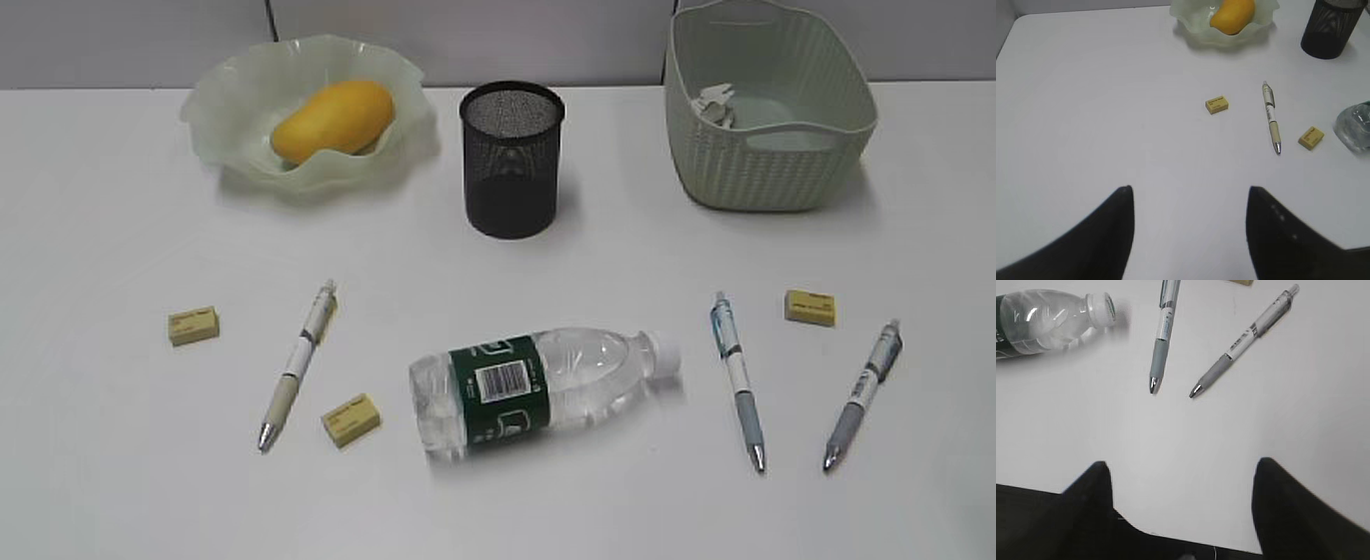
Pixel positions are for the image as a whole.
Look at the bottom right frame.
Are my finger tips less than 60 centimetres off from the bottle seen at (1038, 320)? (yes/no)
yes
